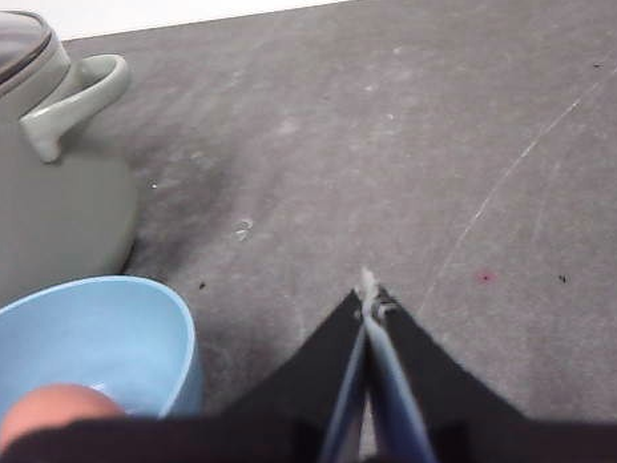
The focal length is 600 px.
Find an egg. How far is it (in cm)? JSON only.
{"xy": [57, 413], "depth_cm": 23.2}
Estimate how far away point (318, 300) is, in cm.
31.9
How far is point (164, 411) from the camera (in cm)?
20.0
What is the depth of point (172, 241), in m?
0.389
